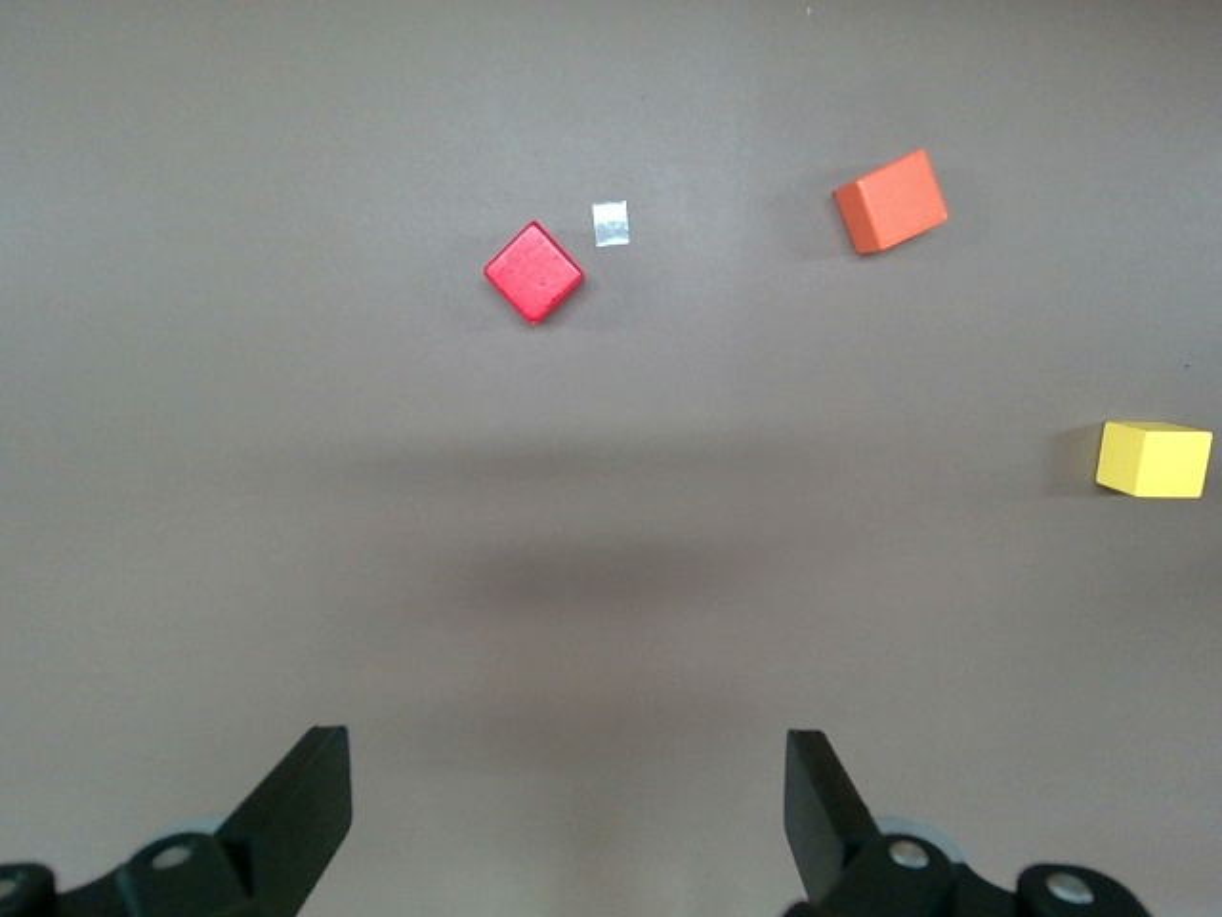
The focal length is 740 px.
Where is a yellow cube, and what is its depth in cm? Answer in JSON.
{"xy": [1148, 459], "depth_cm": 53.4}
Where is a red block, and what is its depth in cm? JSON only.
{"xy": [531, 272], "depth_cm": 49.3}
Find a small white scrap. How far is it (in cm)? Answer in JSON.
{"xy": [613, 211], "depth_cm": 52.4}
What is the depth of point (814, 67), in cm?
50.5
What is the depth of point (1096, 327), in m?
0.55
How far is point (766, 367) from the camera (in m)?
0.55
